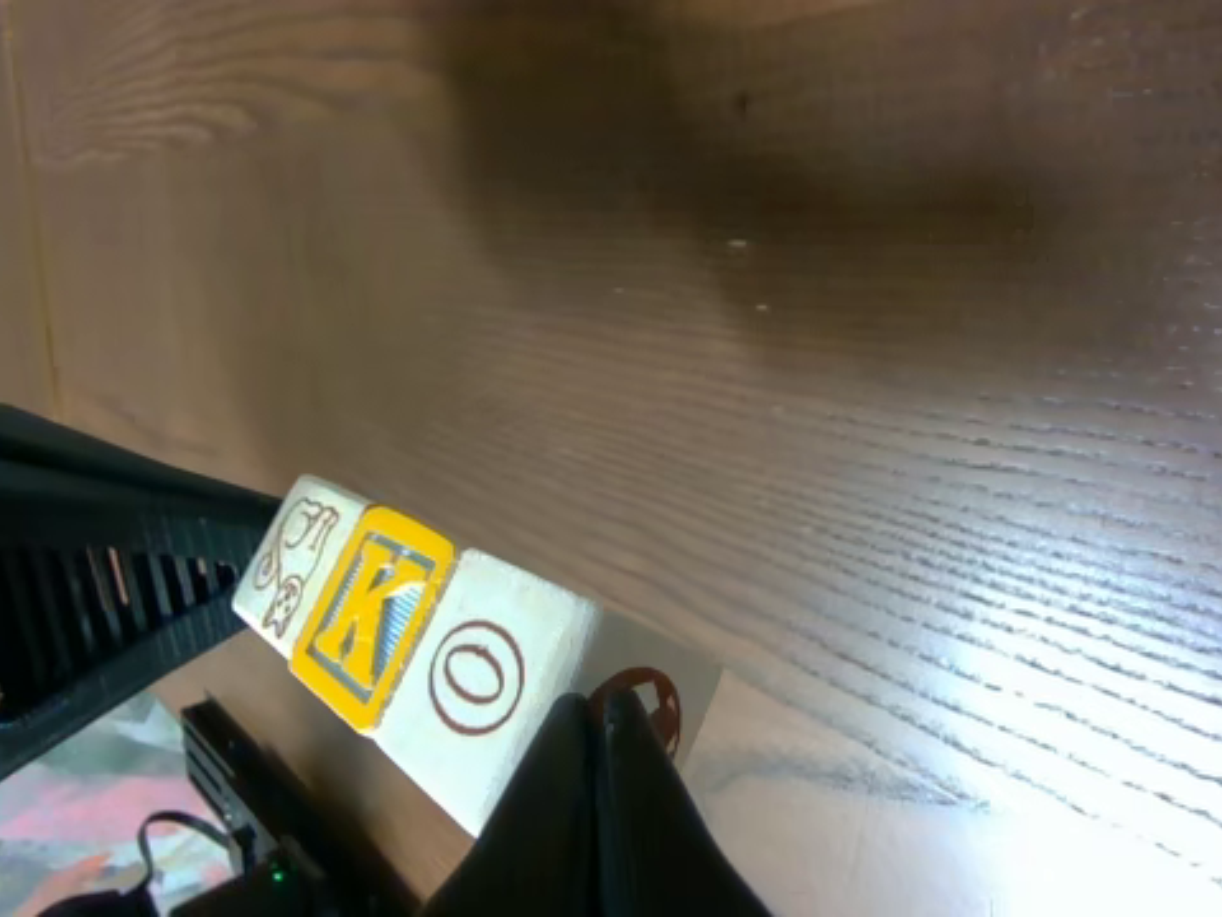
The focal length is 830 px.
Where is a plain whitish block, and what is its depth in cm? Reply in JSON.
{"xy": [291, 569], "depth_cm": 15.2}
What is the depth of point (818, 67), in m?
0.193
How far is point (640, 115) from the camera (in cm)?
23.5
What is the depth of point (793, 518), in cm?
21.8
